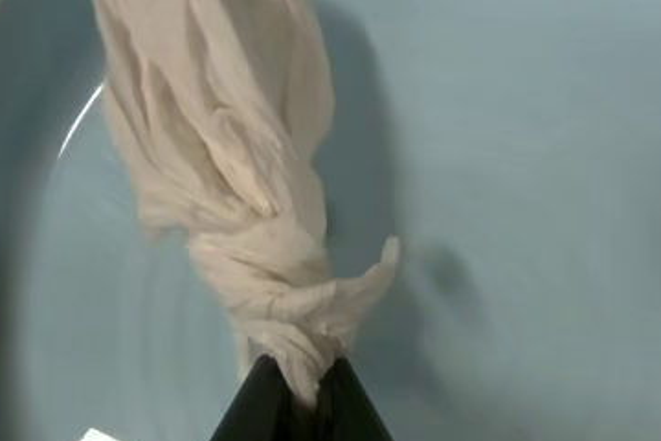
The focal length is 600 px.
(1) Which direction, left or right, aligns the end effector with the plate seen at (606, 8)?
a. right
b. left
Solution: a. right
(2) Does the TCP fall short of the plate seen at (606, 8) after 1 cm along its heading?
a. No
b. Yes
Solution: b. Yes
